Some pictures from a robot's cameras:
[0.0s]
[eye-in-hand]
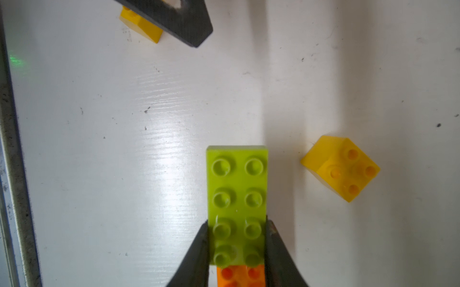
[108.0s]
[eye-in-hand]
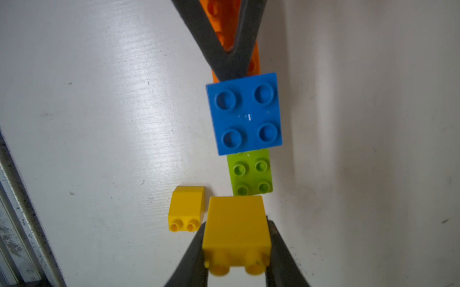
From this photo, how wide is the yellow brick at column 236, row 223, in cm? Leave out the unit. 3.2
